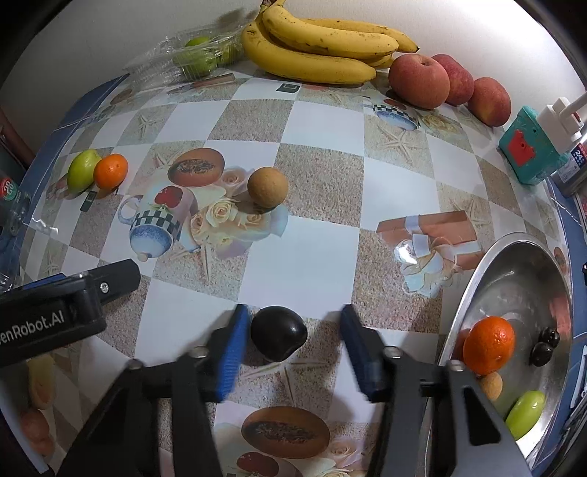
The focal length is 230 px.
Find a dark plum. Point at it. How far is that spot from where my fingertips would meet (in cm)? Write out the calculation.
Where the fingertips would meet: at (294, 314), depth: about 12.9 cm
Dark plum: at (278, 338), depth: about 10.3 cm
Forward = object depth - fingertip depth = 10.3 - 12.9 = -2.6 cm
Right of the fingertips: about -0.8 cm
Down from the fingertips: about 0.5 cm
Total distance = sqrt(forward^2 + right^2 + down^2) = sqrt((-2.6)^2 + (-0.8)^2 + 0.5^2) = 2.8 cm
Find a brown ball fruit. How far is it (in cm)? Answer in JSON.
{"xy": [267, 186], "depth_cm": 13.0}
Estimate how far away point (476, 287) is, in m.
0.10
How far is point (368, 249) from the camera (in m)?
0.14
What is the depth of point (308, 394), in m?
0.11
